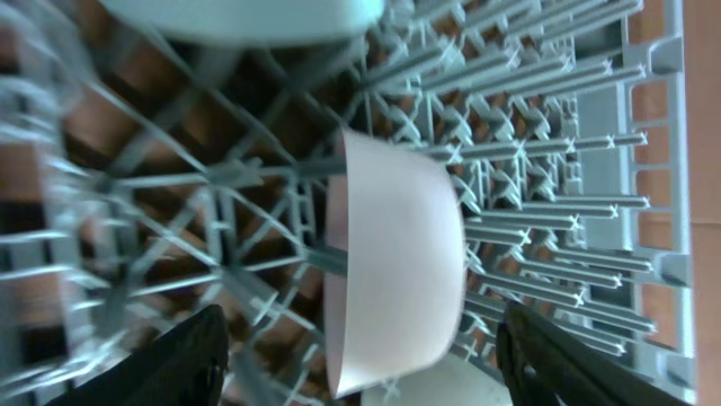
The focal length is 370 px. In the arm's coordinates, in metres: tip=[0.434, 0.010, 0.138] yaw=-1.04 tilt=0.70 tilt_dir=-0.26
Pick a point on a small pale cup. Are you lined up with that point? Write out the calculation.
Small pale cup: at (395, 261)
Going straight down, the gripper lands at: (241, 272)
Error right in the image ~ 0.031 m
Error up in the image ~ 0.015 m
Image right, in the arm's axes = (cos(yaw), sin(yaw)) = (cos(-1.04), sin(-1.04)) = (0.506, -0.862)
Image up, in the arm's axes = (-sin(yaw), cos(yaw)) = (0.862, 0.506)
Move = error right * image right + error up * image up = 0.031 * (0.506, -0.862) + 0.015 * (0.862, 0.506) = (0.029, -0.019) m
New position = tip + move = (0.434, 0.010) + (0.029, -0.019) = (0.463, -0.009) m
Distance to move = sqrt(0.029**2 + (-0.019)**2) = 0.035 m
Lined up (within 0.02 m)? 0.035 >= 0.02, so no
